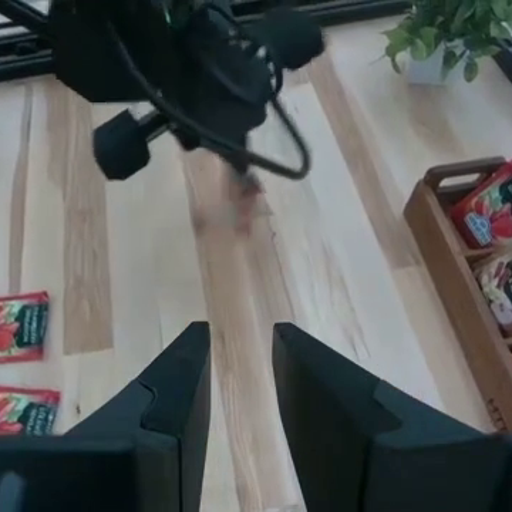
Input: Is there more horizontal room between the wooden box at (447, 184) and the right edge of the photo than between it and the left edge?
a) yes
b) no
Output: b
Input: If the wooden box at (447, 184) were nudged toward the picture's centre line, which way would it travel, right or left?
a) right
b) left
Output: b
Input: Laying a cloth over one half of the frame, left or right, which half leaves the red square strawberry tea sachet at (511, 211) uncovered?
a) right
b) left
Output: b
